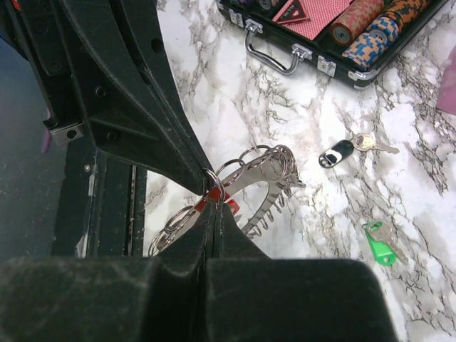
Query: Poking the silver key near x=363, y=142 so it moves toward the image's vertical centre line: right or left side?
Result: right
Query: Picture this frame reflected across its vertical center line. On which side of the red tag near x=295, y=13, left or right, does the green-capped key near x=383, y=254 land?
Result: left
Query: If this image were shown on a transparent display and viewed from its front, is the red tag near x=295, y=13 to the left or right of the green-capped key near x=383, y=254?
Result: left
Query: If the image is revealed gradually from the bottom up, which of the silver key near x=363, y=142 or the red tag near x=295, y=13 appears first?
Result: the silver key
